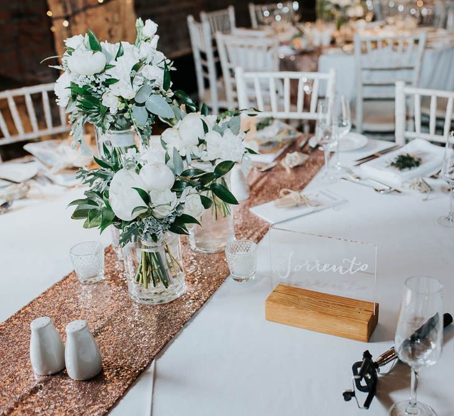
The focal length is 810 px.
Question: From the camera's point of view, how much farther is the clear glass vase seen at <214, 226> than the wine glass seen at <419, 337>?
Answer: About 46 cm

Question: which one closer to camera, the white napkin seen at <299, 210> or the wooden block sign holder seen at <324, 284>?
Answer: The wooden block sign holder

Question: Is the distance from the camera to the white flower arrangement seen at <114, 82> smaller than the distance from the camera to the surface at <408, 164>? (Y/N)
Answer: Y

